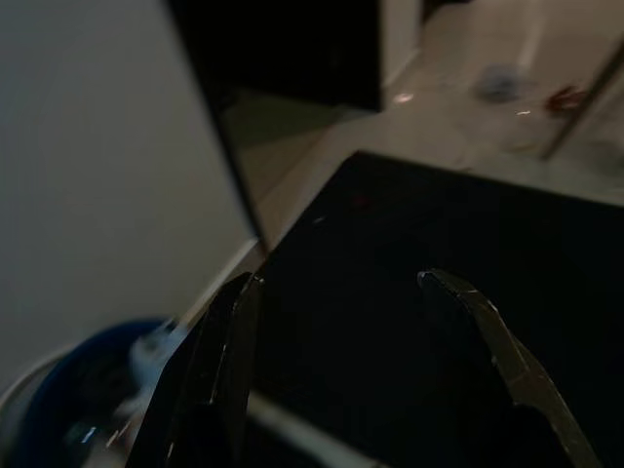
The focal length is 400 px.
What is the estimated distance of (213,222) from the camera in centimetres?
87.4

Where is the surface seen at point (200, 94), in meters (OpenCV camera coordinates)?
(-0.224, -0.265, 0.754)

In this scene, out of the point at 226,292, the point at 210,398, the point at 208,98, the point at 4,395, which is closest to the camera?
the point at 210,398

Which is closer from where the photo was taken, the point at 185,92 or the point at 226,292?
the point at 226,292

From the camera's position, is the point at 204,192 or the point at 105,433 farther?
the point at 204,192

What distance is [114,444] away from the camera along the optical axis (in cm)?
58.5

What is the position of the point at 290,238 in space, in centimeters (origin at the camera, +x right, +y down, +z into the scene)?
(-7.6, 1.6, 108.6)

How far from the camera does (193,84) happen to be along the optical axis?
28.96 inches

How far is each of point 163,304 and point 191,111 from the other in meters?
0.391

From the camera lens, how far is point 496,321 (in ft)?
0.264

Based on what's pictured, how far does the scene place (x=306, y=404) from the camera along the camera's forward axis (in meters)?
0.812

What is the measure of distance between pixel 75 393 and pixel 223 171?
485 millimetres

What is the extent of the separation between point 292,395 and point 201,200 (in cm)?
44.9

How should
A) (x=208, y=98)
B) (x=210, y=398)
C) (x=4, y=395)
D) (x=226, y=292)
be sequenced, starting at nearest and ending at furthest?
(x=210, y=398) → (x=226, y=292) → (x=4, y=395) → (x=208, y=98)

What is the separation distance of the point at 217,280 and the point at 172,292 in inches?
5.33

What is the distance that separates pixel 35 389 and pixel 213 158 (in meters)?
0.501

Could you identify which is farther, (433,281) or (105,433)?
(105,433)

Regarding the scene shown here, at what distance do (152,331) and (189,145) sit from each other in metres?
0.354

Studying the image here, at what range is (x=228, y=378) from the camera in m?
0.073

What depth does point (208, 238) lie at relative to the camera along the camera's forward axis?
872 millimetres

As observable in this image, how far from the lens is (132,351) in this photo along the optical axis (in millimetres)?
636

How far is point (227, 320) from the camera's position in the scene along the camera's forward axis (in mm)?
81

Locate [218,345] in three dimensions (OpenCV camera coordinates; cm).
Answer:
(-1.9, 2.1, 7.5)
